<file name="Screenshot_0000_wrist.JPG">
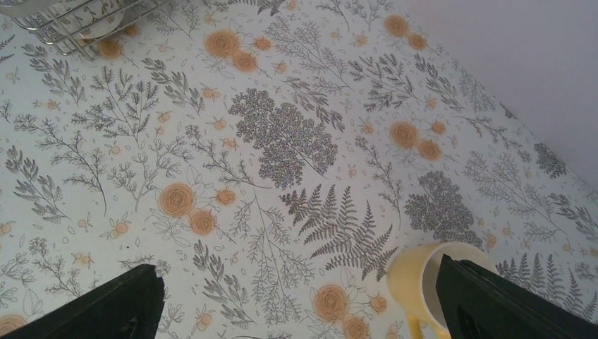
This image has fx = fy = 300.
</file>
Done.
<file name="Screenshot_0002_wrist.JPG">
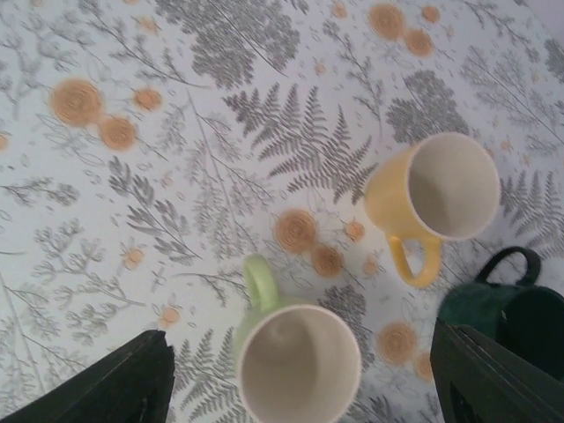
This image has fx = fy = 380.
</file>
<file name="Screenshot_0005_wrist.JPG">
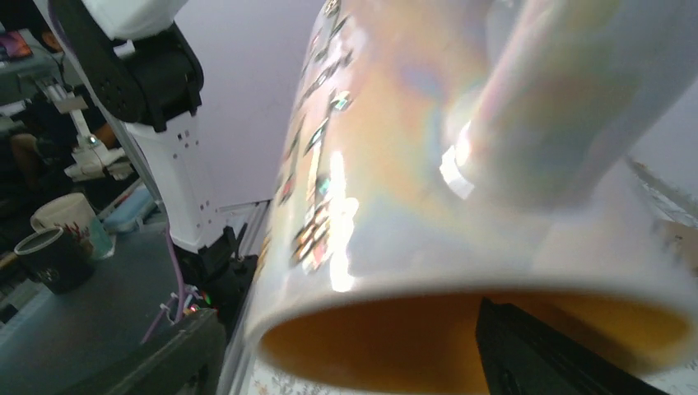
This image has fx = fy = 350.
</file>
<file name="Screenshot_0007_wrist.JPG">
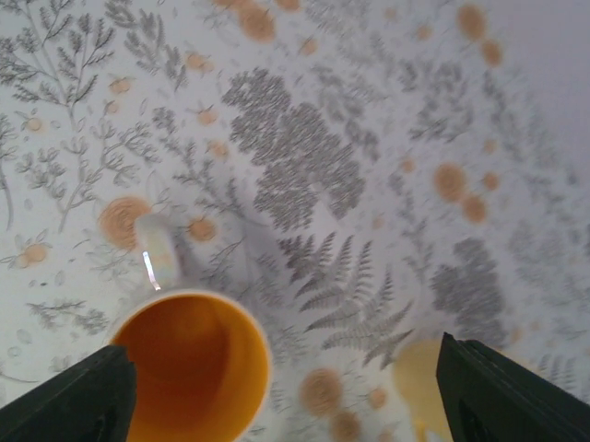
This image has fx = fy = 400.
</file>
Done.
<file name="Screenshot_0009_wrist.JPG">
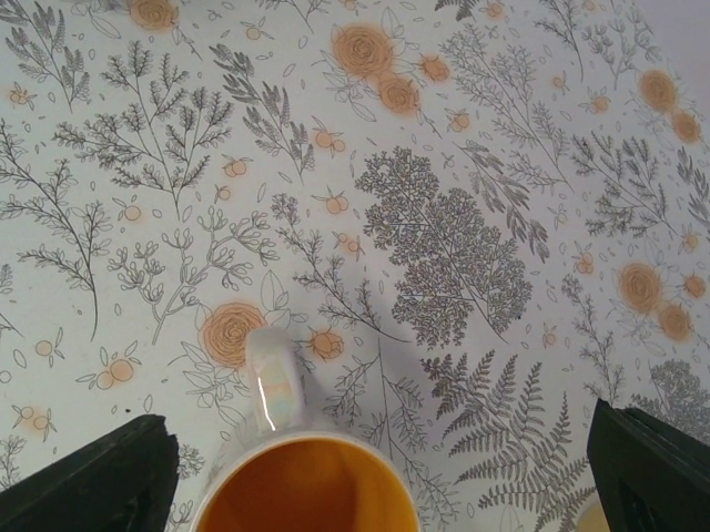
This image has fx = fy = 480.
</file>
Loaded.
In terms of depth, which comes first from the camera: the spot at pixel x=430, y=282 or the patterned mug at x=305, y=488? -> patterned mug at x=305, y=488
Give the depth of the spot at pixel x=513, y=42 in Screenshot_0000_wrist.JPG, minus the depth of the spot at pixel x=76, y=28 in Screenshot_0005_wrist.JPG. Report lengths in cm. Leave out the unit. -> 7.3
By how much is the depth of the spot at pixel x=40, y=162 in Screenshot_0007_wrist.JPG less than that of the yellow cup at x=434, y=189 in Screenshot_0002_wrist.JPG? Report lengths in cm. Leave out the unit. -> 6.1
